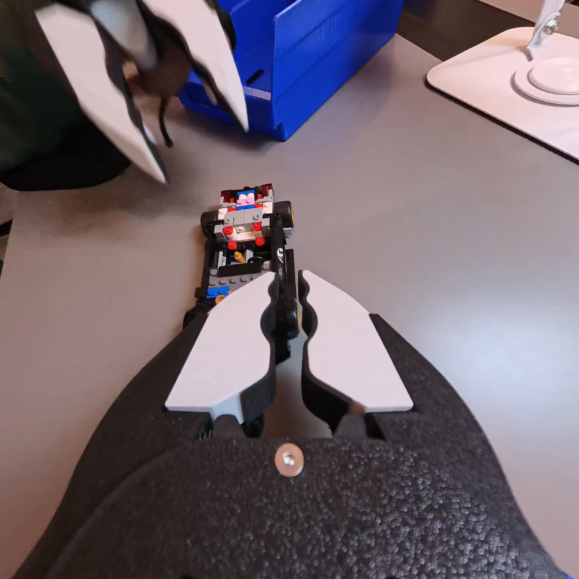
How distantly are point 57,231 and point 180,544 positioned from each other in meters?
0.34

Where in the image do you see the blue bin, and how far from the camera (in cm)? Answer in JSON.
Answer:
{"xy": [313, 62], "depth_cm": 24.3}

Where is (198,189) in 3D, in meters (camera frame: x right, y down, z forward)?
(-0.099, -0.109, 0.265)

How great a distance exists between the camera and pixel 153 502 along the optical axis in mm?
44

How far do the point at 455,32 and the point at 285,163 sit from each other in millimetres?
320

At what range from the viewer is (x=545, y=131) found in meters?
0.23

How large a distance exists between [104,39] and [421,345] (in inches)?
10.31

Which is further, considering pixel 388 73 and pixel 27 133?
pixel 388 73

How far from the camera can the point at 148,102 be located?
364 mm

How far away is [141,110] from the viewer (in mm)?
358

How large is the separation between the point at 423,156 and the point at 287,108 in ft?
0.47

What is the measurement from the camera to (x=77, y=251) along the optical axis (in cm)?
24.9

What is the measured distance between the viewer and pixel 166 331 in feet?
0.64

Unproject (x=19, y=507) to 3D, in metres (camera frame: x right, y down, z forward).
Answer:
(-0.172, 0.139, 0.155)

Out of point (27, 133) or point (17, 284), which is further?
point (27, 133)

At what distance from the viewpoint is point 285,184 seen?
0.820 feet

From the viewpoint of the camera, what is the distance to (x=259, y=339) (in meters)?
0.08

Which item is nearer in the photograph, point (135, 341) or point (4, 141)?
point (135, 341)
